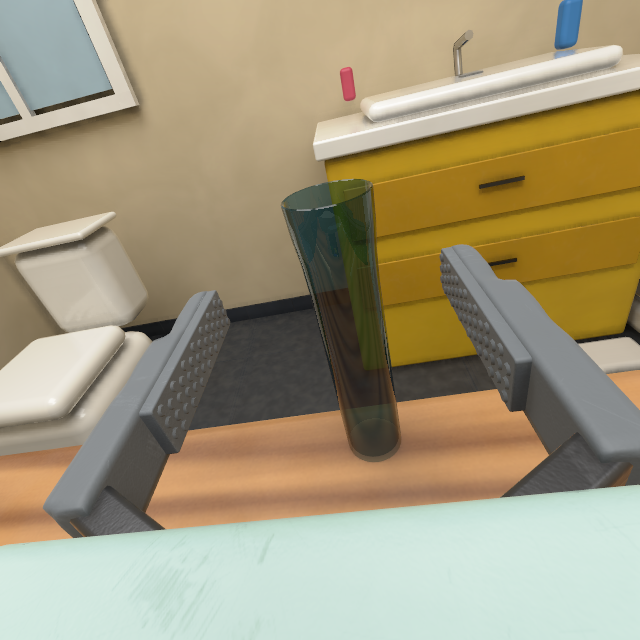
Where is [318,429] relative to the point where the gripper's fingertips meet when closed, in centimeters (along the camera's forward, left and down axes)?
(7.3, 0.4, 7.4)

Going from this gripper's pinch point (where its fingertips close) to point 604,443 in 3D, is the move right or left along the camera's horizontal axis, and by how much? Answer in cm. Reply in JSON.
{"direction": "right", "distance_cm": 4.1}

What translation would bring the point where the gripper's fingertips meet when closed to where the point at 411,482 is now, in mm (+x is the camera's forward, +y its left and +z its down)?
(36, -40, 87)

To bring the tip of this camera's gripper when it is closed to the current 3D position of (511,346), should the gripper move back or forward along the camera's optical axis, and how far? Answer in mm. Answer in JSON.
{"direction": "back", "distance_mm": 56}

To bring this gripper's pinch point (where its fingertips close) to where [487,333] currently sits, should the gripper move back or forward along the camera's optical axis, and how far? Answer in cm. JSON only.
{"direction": "back", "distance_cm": 4.6}

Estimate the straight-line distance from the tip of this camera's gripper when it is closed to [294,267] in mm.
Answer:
1707

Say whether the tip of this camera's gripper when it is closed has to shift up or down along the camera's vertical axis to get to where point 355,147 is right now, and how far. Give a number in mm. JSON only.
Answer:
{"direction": "up", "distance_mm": 449}

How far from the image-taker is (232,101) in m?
1.428

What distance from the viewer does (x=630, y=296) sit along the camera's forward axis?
1232 millimetres

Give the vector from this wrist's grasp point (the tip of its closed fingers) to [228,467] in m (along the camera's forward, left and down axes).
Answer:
(0.064, 0.053, 0.092)

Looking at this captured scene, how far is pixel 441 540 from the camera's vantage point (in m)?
0.036

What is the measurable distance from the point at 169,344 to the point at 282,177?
1.607 meters

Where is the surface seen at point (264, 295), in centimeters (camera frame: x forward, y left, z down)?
(191.0, 29.1, -12.8)

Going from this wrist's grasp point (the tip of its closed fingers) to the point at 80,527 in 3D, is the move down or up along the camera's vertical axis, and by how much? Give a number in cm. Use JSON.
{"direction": "down", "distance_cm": 4.9}

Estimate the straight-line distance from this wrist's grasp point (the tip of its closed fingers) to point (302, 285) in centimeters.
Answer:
174.9

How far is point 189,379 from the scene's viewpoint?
4.11 inches

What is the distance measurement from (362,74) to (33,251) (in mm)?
1335

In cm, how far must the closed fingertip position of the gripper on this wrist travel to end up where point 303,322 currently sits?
170.8

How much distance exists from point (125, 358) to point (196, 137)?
93.2cm

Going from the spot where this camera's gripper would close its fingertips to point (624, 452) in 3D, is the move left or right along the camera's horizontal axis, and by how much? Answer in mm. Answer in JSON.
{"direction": "right", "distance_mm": 43}
